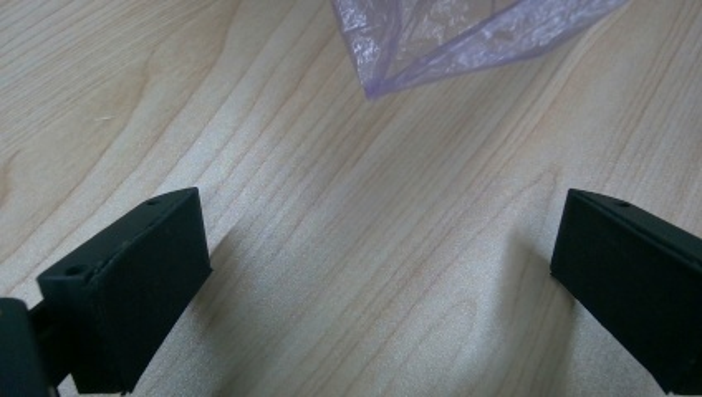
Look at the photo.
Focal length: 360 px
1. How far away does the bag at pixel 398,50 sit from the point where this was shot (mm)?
Its depth is about 127 millimeters.
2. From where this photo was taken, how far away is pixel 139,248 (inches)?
Close to 2.5 inches.
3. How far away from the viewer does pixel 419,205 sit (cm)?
Looks like 10.2 centimeters.
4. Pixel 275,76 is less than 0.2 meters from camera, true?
Yes.
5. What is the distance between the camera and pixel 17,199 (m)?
0.103 meters, roughly.
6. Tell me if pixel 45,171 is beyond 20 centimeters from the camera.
No.
